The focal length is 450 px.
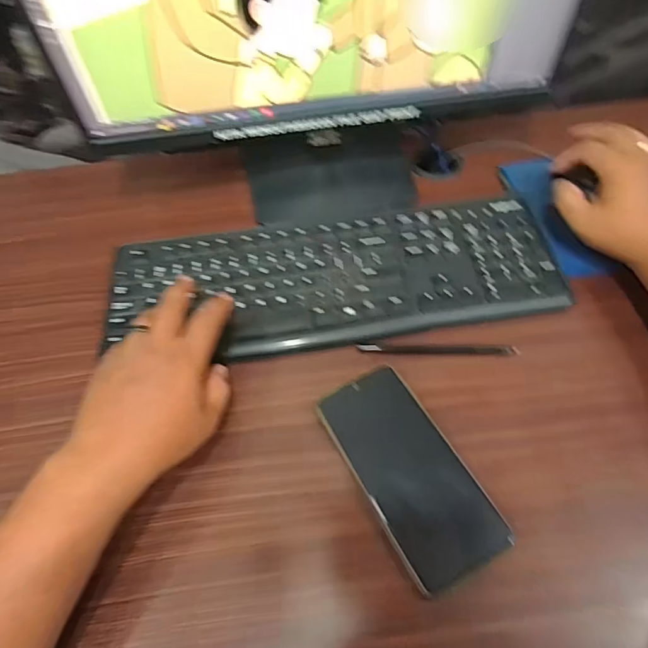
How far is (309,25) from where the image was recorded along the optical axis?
40.3cm

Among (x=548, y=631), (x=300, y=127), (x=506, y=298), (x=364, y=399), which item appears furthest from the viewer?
(x=300, y=127)

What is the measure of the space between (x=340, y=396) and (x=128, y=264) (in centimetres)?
25.5

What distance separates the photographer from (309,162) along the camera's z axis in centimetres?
53.1

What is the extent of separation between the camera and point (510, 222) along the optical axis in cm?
46.1

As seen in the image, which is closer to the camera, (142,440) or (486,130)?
(142,440)

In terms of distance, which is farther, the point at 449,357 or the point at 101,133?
the point at 101,133

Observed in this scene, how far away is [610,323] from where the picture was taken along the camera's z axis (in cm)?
41.8

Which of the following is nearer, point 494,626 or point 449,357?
point 494,626

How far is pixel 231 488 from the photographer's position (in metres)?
0.355

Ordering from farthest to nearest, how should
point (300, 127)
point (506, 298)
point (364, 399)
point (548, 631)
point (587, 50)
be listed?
point (587, 50) → point (300, 127) → point (506, 298) → point (364, 399) → point (548, 631)

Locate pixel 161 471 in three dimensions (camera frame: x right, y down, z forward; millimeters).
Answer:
(-109, 98, 299)

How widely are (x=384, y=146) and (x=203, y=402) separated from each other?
1.273 feet

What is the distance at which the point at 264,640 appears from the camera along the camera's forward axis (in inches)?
12.01

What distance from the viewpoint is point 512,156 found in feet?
1.773

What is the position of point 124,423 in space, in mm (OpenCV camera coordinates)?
(-131, 65, 294)

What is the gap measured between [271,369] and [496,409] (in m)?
0.197

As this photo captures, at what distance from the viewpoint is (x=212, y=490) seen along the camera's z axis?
0.353 m

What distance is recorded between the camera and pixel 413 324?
41.3cm

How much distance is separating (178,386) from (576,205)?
16.07 inches

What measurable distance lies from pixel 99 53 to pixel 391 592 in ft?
1.631

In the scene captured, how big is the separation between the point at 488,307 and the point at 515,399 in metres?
0.089

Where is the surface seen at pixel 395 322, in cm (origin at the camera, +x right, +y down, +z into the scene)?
(6.6, -0.1, 41.2)
